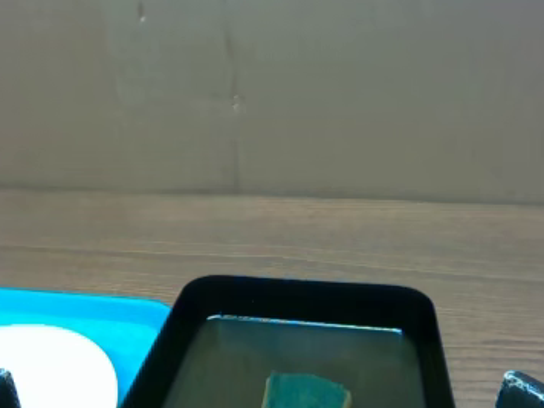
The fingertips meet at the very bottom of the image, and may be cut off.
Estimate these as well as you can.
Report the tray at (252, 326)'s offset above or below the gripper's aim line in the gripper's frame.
For the arm to point straight at the tray at (252, 326), its up/down shift in the gripper's own frame is 17.7 cm down.

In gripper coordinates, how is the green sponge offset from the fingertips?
In the tool frame, the green sponge is offset from the fingertips by 3.1 cm to the right, 15.2 cm down and 15.1 cm forward.

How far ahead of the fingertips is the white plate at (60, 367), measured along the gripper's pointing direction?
Projected onto the approach axis, the distance from the fingertips to the white plate at (60, 367) comes to 20.4 cm.

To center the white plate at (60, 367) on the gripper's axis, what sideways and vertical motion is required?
In the tool frame, pointing the fingers straight at the white plate at (60, 367) calls for a shift of 14.0 cm to the left and 17.5 cm down.

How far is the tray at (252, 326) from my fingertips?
The Euclidean distance from the gripper fingertips to the tray at (252, 326) is 31.0 cm.

